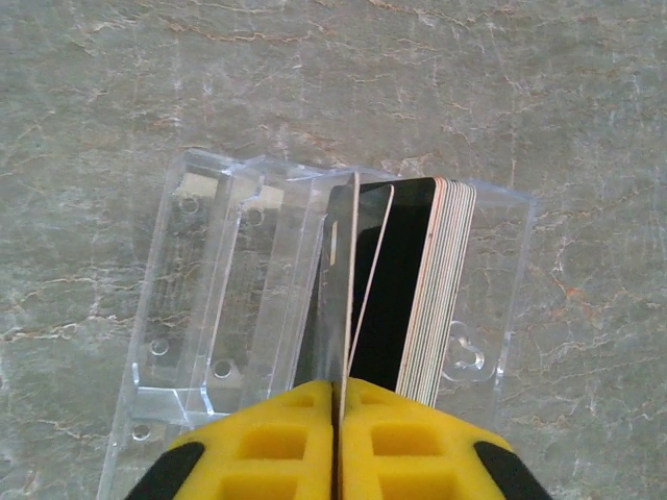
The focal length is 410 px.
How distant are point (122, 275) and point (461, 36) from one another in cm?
21.0

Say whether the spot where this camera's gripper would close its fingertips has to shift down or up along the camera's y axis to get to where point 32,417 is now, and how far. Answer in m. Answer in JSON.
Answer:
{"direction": "down", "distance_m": 0.032}

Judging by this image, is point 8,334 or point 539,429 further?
point 539,429

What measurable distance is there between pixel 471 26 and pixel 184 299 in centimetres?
20.9

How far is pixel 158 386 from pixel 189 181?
90 mm

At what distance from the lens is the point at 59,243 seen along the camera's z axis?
16.0 centimetres

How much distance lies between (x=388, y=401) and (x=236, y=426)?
29 mm

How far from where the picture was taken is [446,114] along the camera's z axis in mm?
222

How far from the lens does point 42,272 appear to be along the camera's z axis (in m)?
0.158

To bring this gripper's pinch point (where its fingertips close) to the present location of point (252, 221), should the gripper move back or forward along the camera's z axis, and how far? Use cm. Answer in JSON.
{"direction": "forward", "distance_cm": 9.4}

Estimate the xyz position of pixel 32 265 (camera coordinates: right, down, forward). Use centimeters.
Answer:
(-11.9, 0.7, 15.7)

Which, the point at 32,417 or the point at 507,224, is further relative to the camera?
the point at 507,224

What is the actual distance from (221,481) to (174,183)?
14.3 centimetres

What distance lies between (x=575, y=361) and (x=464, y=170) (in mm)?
152

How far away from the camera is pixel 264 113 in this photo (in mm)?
186

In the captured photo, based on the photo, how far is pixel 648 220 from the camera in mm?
288

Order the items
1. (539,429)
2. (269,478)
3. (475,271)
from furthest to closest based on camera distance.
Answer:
(539,429), (475,271), (269,478)

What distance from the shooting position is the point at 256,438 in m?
0.070

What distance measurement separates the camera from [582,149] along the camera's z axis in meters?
0.260

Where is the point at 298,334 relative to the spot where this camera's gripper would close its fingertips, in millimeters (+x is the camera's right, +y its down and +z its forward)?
(-19, 7, 103)

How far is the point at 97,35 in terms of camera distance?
16.1 cm

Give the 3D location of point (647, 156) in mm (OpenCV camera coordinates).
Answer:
(218, -63, 284)

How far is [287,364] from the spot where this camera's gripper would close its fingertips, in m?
0.108

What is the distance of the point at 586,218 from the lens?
264 millimetres

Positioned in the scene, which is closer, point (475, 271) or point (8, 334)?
point (8, 334)

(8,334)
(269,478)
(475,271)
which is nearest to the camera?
(269,478)

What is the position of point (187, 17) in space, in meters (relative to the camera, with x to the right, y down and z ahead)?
(-0.064, -0.098, 0.173)
